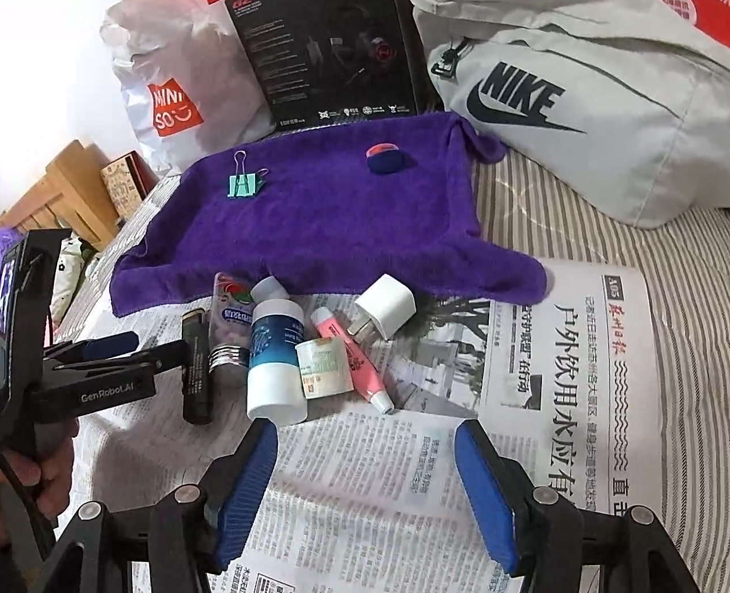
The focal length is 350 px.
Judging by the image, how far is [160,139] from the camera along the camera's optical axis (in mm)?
425

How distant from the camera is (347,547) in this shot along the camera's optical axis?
145mm

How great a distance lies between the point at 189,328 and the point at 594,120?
1.175 feet

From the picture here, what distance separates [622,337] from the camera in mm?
177

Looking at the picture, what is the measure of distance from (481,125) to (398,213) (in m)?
0.153

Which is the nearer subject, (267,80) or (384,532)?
(384,532)

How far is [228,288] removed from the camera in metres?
0.242

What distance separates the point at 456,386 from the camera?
195 millimetres

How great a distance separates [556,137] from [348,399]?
27.0cm

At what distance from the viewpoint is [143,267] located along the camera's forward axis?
29.4cm

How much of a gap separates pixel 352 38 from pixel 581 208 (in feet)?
1.043

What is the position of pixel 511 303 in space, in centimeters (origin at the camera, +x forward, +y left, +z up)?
(21.7, -9.6, -0.3)

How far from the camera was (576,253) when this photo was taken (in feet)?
0.769

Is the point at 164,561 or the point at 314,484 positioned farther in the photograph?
the point at 314,484

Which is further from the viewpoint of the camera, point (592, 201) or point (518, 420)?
point (592, 201)

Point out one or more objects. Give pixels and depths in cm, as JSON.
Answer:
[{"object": "grey Nike bag", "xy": [615, 117], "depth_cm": 18.6}, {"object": "purple towel", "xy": [324, 221], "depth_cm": 30.9}, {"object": "newspaper", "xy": [558, 380], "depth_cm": 17.9}, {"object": "navy-and-pink eraser", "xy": [386, 159], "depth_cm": 32.6}, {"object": "teal binder clip", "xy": [244, 183], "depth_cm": 36.9}, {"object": "black headset box", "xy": [331, 43], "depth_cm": 35.1}]

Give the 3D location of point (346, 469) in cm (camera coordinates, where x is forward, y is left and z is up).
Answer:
(17.6, 1.0, -9.4)

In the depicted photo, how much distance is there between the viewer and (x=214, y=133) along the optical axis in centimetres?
43.3
